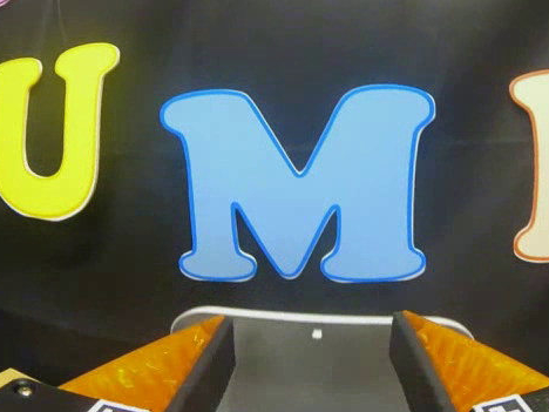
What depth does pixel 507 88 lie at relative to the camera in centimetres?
38.9

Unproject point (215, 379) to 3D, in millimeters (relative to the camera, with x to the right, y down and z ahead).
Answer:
(-23, 73, 124)

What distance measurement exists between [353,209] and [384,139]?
0.104 metres

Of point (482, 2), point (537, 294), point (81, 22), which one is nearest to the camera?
point (482, 2)

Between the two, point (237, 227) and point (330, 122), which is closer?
point (330, 122)

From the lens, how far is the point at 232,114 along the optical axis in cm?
45.5

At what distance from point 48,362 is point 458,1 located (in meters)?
1.032

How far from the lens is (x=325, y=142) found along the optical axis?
17.41 inches

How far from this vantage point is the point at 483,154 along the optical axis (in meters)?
0.412

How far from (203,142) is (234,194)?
84mm

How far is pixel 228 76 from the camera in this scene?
17.71 inches

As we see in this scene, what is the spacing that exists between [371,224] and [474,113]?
0.207m

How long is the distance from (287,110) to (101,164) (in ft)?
0.934

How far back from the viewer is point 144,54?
464 millimetres

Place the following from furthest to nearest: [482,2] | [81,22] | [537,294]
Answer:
[81,22] > [537,294] > [482,2]

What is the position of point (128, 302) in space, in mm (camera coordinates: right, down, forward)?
(-230, 176, 543)

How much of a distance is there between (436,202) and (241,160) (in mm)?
252

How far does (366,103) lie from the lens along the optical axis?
0.425m

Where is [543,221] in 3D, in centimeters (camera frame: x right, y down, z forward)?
(35.6, 3.6, 40.9)

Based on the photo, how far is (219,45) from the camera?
44.4cm

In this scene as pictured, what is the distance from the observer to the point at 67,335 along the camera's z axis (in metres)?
0.590
